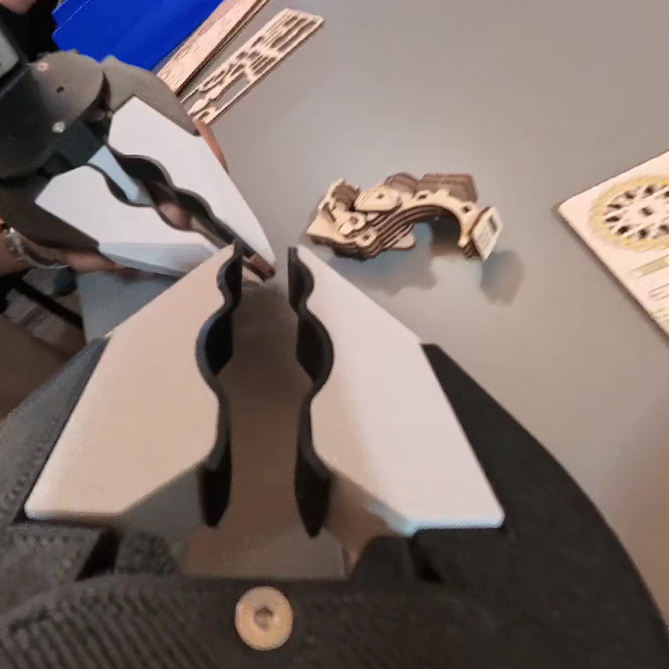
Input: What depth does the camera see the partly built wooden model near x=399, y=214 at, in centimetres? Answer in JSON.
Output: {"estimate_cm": 21.1}
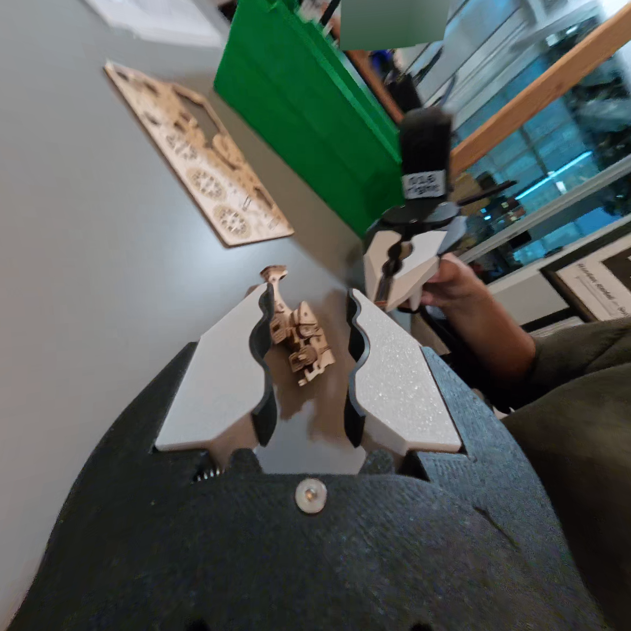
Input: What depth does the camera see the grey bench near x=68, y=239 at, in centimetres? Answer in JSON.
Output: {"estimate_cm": 13.1}
